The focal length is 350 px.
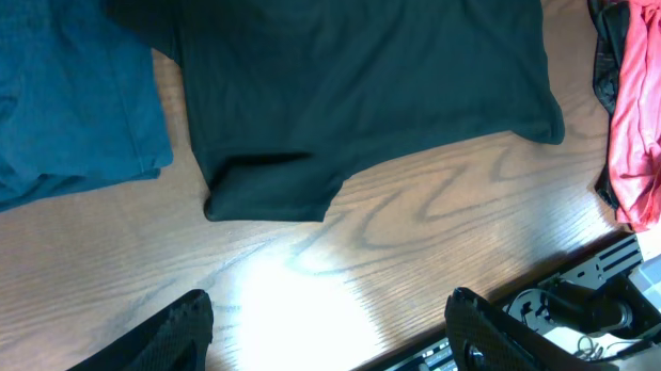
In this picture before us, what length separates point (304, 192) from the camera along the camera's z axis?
44.0cm

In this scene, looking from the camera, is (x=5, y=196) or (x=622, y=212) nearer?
(x=5, y=196)

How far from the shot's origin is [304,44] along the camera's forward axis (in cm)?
44.4

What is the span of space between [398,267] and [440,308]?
90 mm

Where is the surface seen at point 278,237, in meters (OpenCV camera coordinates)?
(-0.065, 0.064, 0.431)

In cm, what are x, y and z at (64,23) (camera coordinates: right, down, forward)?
(-23.1, -14.0, 29.7)

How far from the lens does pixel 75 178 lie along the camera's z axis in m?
0.34

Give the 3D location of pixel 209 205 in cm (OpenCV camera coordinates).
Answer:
(-14.1, 2.3, 40.4)

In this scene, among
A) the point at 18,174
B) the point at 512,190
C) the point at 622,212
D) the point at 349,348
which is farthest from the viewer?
the point at 622,212

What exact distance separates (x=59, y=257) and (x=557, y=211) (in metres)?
0.68

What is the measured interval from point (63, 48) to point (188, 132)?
0.14 metres

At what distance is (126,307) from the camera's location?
38.2 centimetres

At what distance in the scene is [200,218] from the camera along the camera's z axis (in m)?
0.41

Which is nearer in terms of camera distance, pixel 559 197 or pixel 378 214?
pixel 378 214

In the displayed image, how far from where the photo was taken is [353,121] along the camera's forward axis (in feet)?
1.51

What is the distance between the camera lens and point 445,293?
49.4 cm

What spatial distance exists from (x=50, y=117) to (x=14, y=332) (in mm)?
236

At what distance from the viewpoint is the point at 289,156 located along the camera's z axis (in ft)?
1.43

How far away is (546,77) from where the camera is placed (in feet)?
1.81

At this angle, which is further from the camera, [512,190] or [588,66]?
[588,66]

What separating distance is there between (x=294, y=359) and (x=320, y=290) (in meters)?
0.09

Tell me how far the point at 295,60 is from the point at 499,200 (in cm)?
36.1

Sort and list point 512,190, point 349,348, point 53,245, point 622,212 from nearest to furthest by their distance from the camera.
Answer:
1. point 53,245
2. point 349,348
3. point 512,190
4. point 622,212
